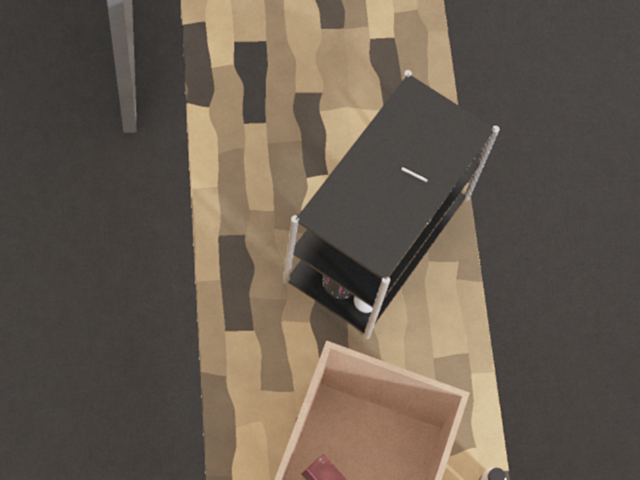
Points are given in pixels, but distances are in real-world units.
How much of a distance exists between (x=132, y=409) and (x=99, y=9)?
110.0cm

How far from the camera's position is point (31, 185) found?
3387mm

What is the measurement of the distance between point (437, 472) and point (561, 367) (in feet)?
3.71

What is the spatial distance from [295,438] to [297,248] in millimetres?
375

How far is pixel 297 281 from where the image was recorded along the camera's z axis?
2590 mm

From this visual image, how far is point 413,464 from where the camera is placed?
2477mm

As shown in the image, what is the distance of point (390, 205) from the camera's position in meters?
2.35

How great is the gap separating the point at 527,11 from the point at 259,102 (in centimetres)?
122.8

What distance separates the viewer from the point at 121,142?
3451mm

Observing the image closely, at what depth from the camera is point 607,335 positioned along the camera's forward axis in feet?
11.00

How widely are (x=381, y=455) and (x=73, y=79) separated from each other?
4.961 ft

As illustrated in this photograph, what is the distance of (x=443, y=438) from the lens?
7.819ft

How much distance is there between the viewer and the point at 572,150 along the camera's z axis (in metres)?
3.54

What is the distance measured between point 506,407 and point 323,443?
2.950ft

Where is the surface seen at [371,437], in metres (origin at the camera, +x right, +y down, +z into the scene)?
(0.095, 0.363, 2.490)

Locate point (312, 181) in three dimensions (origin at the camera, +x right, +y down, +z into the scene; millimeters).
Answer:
(-15, -116, 2683)

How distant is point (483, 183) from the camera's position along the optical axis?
11.437ft

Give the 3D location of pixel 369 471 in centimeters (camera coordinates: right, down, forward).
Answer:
(9.0, 42.2, 246.6)
